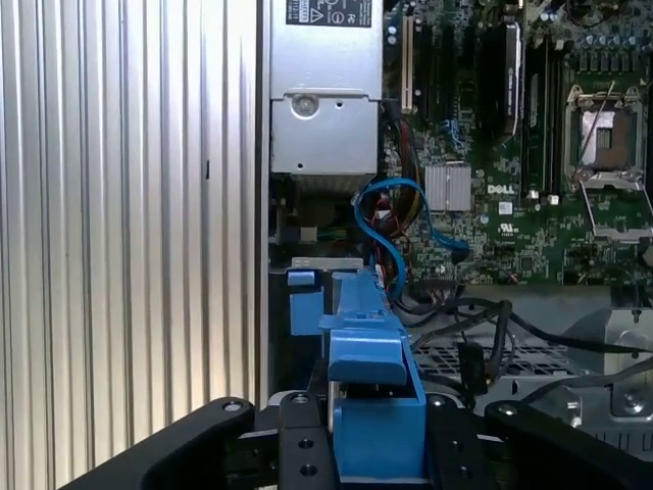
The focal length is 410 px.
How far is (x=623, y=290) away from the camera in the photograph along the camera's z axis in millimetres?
406

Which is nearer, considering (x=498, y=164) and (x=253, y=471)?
(x=253, y=471)

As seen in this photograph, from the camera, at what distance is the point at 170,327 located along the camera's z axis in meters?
0.394

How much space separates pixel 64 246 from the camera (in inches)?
15.31

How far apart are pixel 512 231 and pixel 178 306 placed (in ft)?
1.098

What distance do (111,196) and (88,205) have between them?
0.99 inches

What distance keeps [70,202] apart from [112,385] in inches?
7.17

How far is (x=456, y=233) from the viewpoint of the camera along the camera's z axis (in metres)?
0.389

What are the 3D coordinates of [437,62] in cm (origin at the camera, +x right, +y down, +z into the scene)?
(10.6, -17.8, 38.1)

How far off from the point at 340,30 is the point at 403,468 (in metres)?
0.228

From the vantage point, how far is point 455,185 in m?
0.379

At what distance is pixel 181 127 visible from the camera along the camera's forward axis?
0.394 metres

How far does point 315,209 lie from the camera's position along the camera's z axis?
1.234 feet

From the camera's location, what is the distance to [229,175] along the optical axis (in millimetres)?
397

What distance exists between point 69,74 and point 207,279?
0.784ft

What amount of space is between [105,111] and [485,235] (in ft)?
1.270

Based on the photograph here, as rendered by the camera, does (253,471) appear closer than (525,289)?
Yes

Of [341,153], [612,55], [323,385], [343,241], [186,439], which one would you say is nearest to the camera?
[186,439]

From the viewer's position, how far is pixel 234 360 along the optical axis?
0.397m

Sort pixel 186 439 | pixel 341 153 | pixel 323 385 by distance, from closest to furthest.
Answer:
pixel 186 439 < pixel 323 385 < pixel 341 153

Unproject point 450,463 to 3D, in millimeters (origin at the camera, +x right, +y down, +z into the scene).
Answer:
(27, 45, 85)

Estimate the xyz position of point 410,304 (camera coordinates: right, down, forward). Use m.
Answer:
(0.083, 0.053, 0.394)
